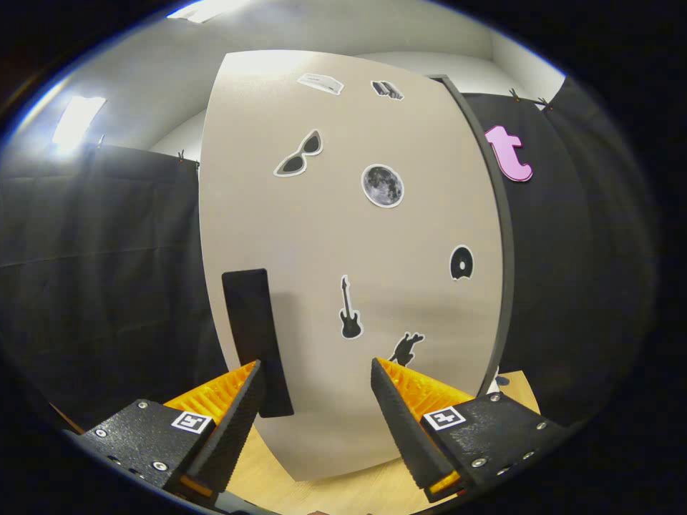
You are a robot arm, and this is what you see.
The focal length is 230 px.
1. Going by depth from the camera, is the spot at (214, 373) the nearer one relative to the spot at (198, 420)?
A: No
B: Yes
A: No
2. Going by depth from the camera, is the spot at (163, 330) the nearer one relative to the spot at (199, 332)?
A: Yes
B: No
A: Yes
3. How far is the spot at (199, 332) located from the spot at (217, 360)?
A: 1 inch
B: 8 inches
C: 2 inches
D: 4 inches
B: 8 inches
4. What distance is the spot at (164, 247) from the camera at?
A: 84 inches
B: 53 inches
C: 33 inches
C: 33 inches
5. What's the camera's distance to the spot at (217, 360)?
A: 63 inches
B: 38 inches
B: 38 inches
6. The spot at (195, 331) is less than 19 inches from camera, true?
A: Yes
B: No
B: No
